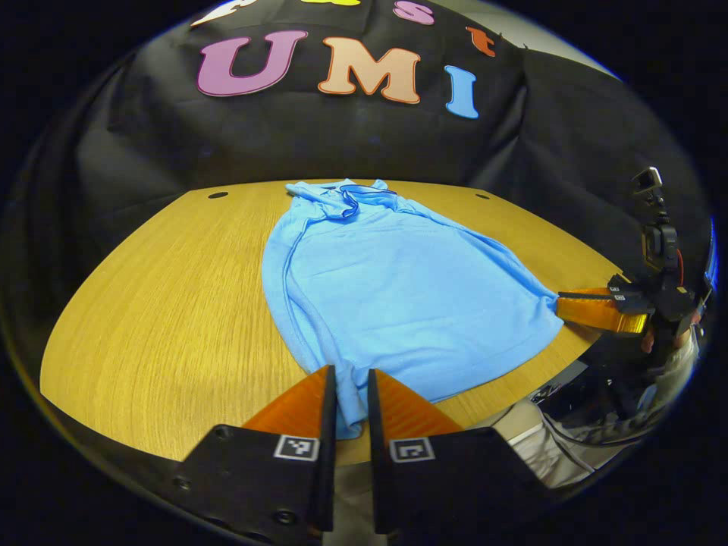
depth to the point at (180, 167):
50 centimeters
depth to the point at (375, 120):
61 centimeters
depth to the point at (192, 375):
13 centimeters
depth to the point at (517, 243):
38 centimeters
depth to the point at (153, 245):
27 centimeters
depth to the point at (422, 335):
19 centimeters
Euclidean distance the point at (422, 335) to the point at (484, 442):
13 centimeters
